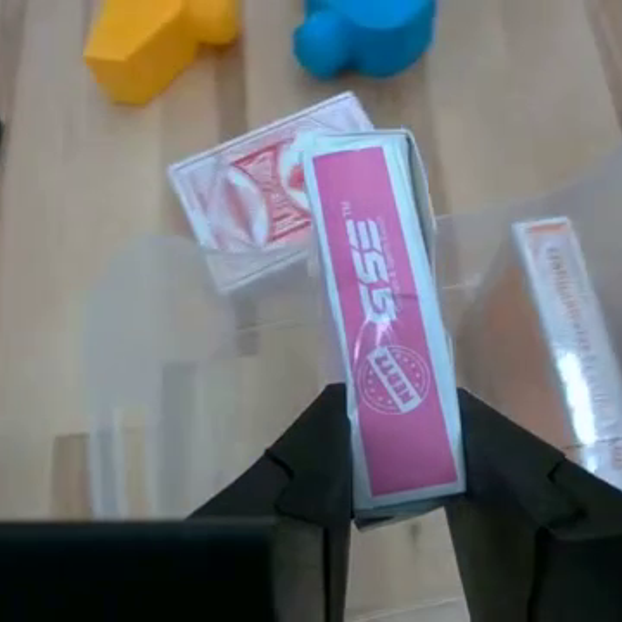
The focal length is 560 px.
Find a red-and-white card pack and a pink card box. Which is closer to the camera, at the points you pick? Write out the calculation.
Red-and-white card pack: at (246, 173), depth ≈ 24.3 cm
Pink card box: at (389, 346), depth ≈ 8.9 cm
Comparison: 8.9 < 24.3
Closer to the camera: pink card box
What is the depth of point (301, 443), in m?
0.08
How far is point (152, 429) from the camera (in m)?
0.23
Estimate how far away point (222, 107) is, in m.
0.28
